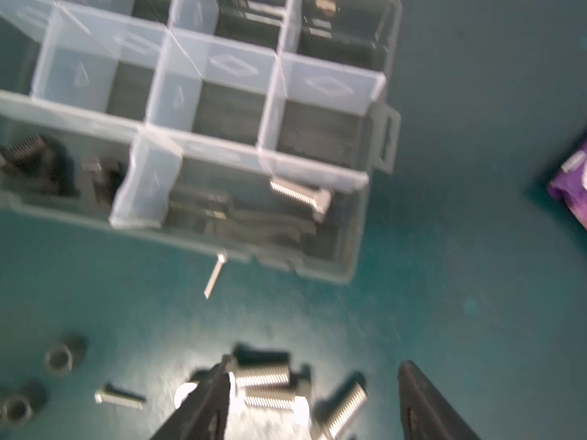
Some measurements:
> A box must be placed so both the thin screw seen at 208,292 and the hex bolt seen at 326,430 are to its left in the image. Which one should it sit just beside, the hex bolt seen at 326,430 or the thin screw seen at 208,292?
the hex bolt
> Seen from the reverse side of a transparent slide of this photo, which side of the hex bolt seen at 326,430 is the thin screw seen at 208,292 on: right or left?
right
